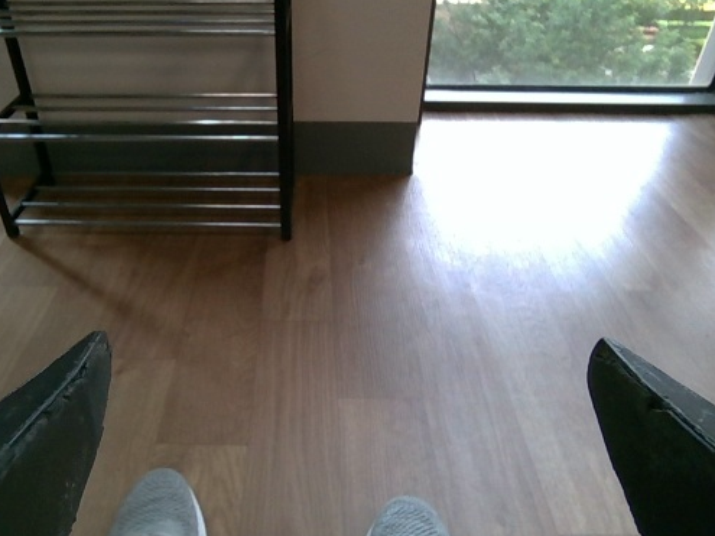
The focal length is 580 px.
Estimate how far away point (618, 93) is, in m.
1.553
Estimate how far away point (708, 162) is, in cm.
125.1
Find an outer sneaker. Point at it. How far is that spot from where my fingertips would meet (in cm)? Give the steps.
Where the fingertips would meet: at (348, 352), depth ~ 10.0 cm
Outer sneaker: at (156, 528), depth ~ 50.7 cm
Ahead = object depth - fingertip depth = 50.7 - 10.0 = 40.7 cm
Right of the fingertips ~ -13.8 cm
Down from the fingertips ~ 24.8 cm
Straight-line distance = sqrt(ahead**2 + right**2 + down**2) = sqrt(40.7**2 + (-13.8)**2 + 24.8**2) = 49.6 cm
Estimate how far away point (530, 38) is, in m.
1.523
